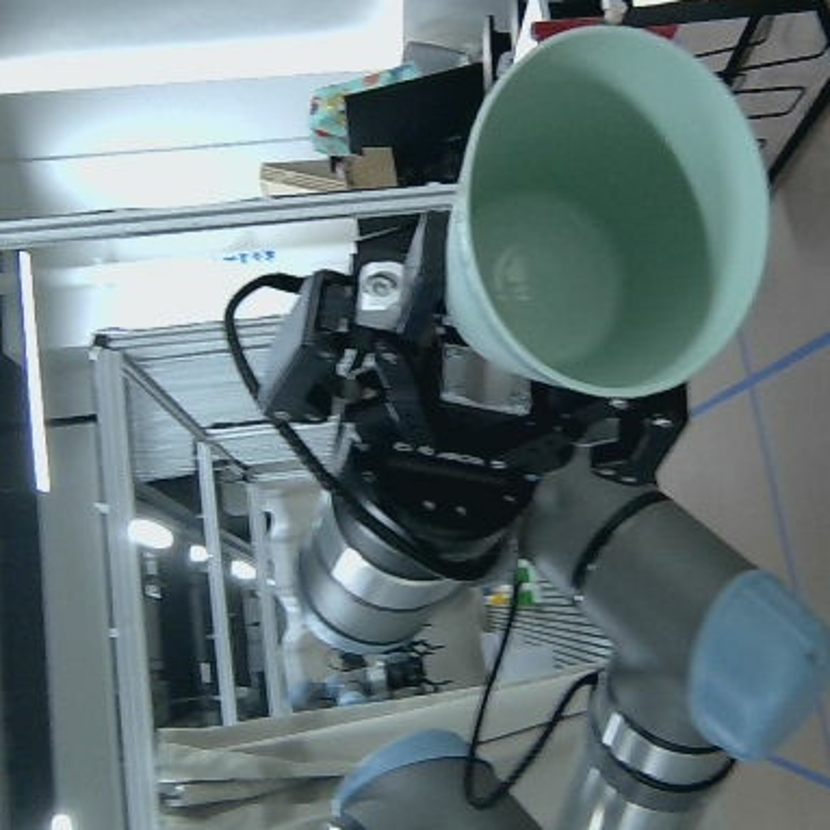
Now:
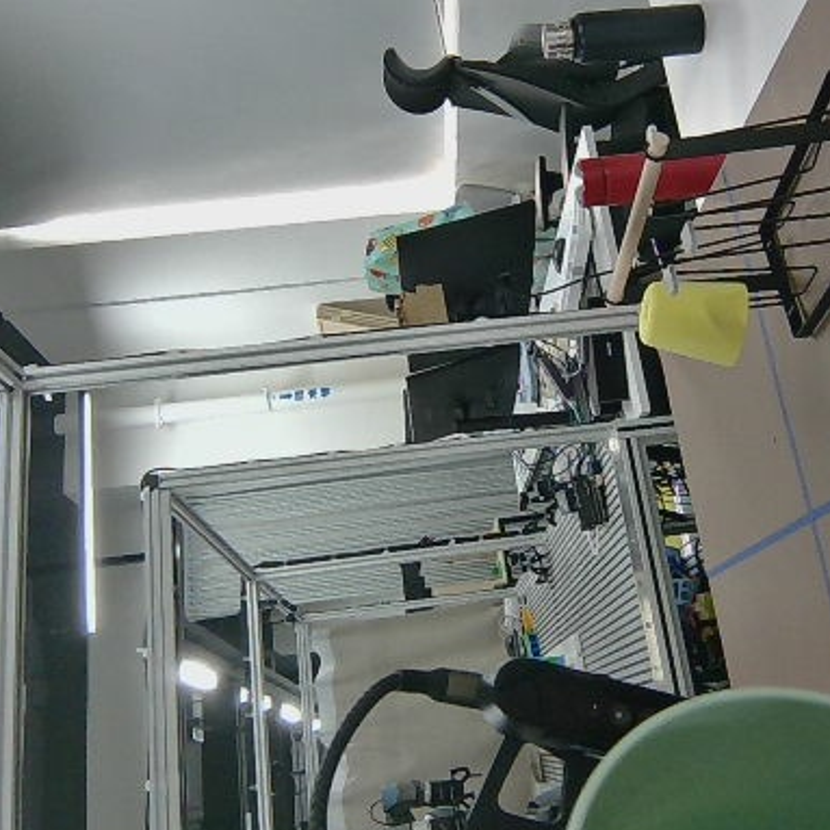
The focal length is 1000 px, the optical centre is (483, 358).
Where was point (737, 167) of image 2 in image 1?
[691, 38]
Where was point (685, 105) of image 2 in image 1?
out of view
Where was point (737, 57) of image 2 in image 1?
out of view
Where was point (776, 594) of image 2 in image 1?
[713, 451]
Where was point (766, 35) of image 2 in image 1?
out of view
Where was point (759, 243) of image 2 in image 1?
hidden
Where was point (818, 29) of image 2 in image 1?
out of view
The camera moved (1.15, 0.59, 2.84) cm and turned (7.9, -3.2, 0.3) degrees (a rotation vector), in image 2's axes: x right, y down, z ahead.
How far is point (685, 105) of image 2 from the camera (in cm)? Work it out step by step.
In image 1: out of view, so can't triangulate
Estimated depth ~ 153.9 cm
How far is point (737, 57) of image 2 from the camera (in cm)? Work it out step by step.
In image 1: out of view, so can't triangulate
Estimated depth ~ 130.5 cm
